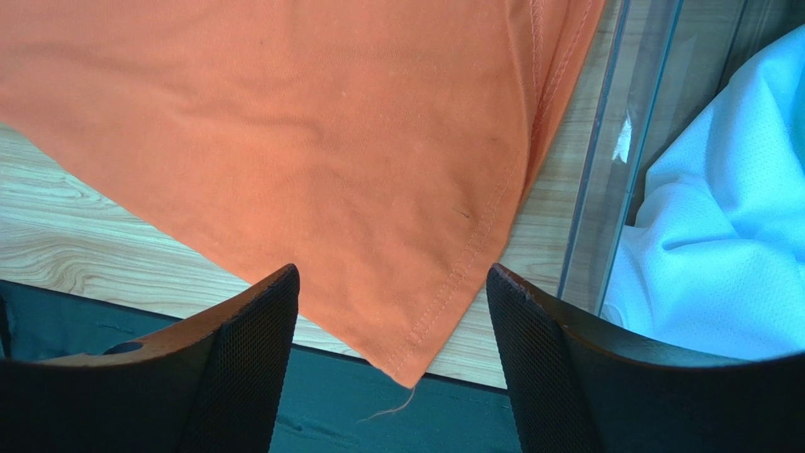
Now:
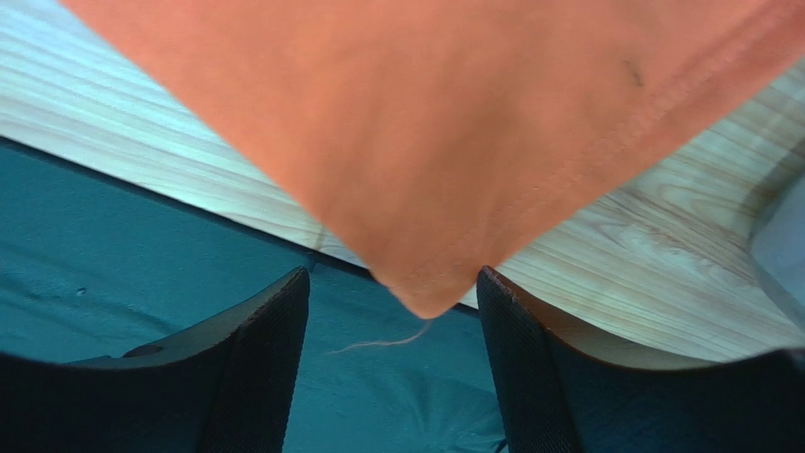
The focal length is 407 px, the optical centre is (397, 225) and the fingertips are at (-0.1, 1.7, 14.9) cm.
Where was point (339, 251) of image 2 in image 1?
[350, 352]
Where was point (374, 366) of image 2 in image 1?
[402, 432]
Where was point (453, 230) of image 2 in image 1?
[405, 324]
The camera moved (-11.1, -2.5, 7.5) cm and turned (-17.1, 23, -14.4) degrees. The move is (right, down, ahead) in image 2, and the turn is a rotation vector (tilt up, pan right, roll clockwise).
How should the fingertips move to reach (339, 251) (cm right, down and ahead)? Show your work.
In image 1: (350, 352)
Lens distortion: small
Corrected for the turn = (350, 352) rotated by (17.1, -23, 14.4) degrees = (154, 196)
Disparity in x = 154 − 339 = -185 px
Pixels from centre = 154 − 397 = -243 px
Depth = (focal length × move right − pixels from centre × move ahead) ÷ disparity = (407 × (-11.1) − (-243) × 7.5) ÷ (-185) = (-4517.7 − (-1822.5)) ÷ (-185) = -2695.2 ÷ (-185) = 14.6 cm
Right of the camera = (x − centre x) × depth ÷ focal length = (339 − 397) × 14.6 ÷ 407 = -2.1 cm
Down from the camera = (y − centre y) × depth ÷ focal length = (251 − 225) × 14.6 ÷ 407 = 0.9 cm
Offset = (right, down, depth) − fingertips = (-2.1, 0.9, 14.6) − (-0.1, 1.7, 14.9) = (-2.0, -0.8, -0.3) cm
Between the fingers? maybe
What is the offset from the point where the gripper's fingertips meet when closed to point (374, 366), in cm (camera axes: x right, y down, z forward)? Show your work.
In image 1: (402, 432)
Lens distortion: small
Corrected for the turn = (402, 432) rotated by (17.1, -23, 14.4) degrees = (200, 282)
Disparity in x = 200 − 374 = -174 px
Pixels from centre = 200 − 397 = -197 px
Depth = (focal length × move right − pixels from centre × move ahead) ÷ disparity = (407 × (-11.1) − (-197) × 7.5) ÷ (-174) = (-4517.7 − (-1477.5)) ÷ (-174) = -3040.2 ÷ (-174) = 17.5 cm
Right of the camera = (x − centre x) × depth ÷ focal length = (374 − 397) × 17.5 ÷ 407 = -1.0 cm
Down from the camera = (y − centre y) × depth ÷ focal length = (366 − 225) × 17.5 ÷ 407 = 6.1 cm
Offset = (right, down, depth) − fingertips = (-1.0, 6.1, 17.5) − (-0.1, 1.7, 14.9) = (-0.9, 4.4, 2.6) cm
Between the fingers? no
